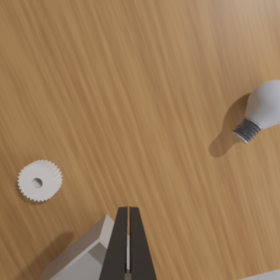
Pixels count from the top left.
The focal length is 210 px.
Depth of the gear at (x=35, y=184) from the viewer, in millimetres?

199

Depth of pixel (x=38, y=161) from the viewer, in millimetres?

202

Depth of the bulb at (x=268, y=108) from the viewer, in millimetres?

162

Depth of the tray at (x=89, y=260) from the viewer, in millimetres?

223

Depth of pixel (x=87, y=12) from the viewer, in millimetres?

178

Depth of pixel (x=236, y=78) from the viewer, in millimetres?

188

